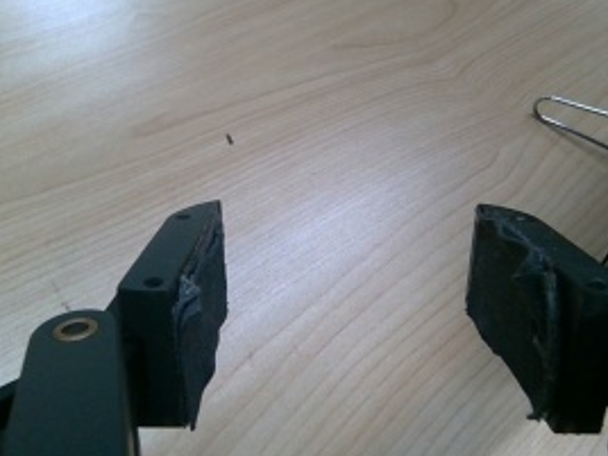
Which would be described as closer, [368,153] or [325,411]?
[325,411]

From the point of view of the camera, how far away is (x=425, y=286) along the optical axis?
20.5 cm

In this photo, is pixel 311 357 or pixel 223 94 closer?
pixel 311 357

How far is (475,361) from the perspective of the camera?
0.638ft

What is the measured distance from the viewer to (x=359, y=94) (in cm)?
24.9

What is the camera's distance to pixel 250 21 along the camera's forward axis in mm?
258

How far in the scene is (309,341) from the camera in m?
0.184

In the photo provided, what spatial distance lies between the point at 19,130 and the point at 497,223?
190 millimetres

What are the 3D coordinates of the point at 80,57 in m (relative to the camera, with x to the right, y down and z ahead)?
(-0.102, -0.078, 0.224)

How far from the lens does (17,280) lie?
0.173 m

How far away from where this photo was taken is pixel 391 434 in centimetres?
17.5

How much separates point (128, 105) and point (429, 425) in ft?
0.592

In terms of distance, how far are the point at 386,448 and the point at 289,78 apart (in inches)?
6.77

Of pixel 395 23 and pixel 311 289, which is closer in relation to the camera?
pixel 311 289

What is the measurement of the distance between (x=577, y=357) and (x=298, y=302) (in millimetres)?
125

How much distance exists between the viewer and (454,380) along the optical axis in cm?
18.9

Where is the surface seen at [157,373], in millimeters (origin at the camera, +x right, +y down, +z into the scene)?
(-22, 22, 74)
